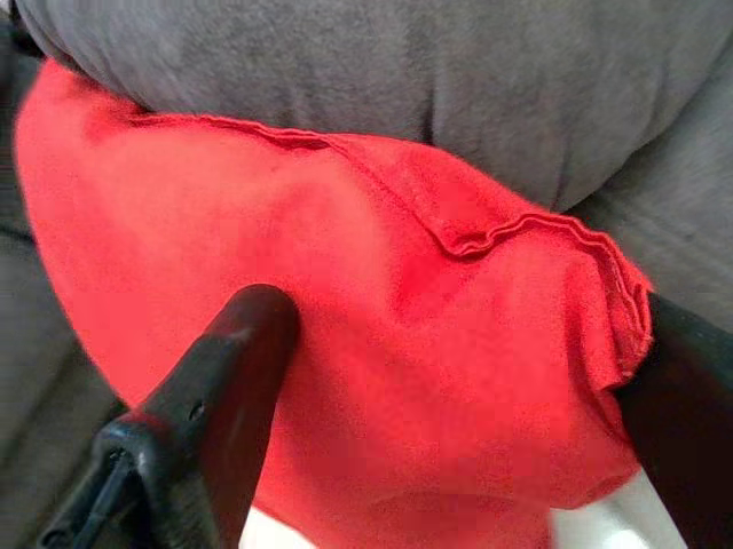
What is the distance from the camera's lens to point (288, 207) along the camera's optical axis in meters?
0.107

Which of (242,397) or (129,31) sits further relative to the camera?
(129,31)

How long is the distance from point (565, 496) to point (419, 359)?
0.144 ft

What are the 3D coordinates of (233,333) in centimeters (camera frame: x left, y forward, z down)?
(2.3, 7.9, 1.1)

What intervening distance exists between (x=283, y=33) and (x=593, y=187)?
0.107 m

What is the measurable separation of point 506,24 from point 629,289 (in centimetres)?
7.1

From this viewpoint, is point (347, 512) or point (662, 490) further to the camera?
point (347, 512)

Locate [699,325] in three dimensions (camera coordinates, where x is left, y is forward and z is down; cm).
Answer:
(-5.5, 7.5, 0.9)

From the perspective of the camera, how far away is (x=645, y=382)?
0.259 ft

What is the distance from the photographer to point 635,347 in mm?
78

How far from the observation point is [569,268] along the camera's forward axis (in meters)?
0.084

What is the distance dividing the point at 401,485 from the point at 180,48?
131mm

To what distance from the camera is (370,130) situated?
0.121m

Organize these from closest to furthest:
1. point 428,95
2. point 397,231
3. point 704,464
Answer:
point 704,464, point 397,231, point 428,95

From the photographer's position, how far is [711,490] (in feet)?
0.231

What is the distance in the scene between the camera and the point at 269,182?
111mm

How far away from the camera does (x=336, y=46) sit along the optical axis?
118 millimetres

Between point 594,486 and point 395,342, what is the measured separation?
0.174ft

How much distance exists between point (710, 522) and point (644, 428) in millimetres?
15

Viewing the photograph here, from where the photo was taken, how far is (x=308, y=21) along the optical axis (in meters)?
0.115

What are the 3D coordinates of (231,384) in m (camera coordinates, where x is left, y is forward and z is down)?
(0.020, 0.070, 0.017)

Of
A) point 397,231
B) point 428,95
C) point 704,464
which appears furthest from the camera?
point 428,95

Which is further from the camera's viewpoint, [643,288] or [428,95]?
[428,95]
